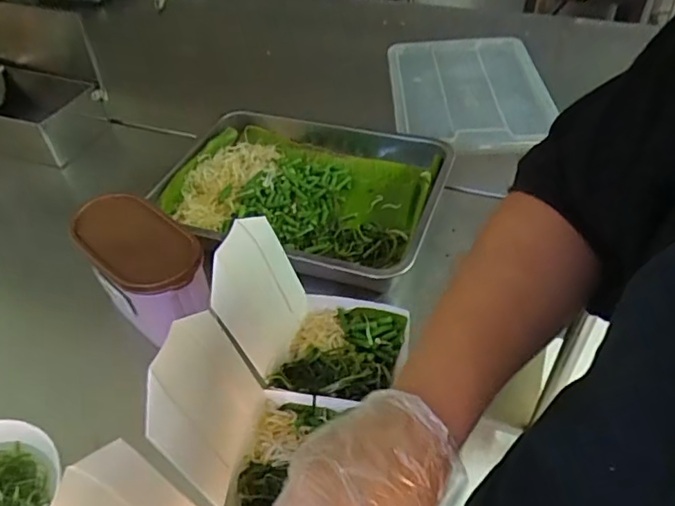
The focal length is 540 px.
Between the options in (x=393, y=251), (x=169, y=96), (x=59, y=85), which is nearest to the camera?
(x=393, y=251)

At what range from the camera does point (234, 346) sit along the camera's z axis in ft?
1.62

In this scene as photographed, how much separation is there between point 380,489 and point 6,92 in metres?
1.03

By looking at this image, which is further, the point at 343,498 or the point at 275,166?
the point at 275,166

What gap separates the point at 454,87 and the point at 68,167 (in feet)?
2.31

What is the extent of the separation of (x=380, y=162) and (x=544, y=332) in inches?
20.11

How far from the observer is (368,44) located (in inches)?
50.25

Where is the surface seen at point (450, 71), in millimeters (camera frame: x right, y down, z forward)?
(223, -358, 1066)

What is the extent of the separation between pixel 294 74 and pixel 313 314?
879 millimetres

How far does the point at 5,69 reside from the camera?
94.7cm

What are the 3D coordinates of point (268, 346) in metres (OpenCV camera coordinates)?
(-0.069, 0.095, 0.546)

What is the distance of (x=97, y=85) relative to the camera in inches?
34.82

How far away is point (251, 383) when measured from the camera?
0.51 meters

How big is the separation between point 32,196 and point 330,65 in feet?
2.38

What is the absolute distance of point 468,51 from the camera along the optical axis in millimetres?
1120

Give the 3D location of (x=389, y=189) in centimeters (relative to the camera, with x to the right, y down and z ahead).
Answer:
(7.7, -9.3, 79.4)

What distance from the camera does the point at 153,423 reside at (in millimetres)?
388

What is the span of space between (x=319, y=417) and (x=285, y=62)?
0.98m

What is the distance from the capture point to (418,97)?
3.298 feet

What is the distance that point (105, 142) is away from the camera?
36.96 inches

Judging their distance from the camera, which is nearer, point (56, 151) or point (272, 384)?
point (272, 384)

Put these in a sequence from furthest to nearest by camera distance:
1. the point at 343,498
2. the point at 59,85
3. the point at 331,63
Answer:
the point at 331,63 > the point at 59,85 > the point at 343,498

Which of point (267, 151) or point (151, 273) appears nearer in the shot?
point (151, 273)
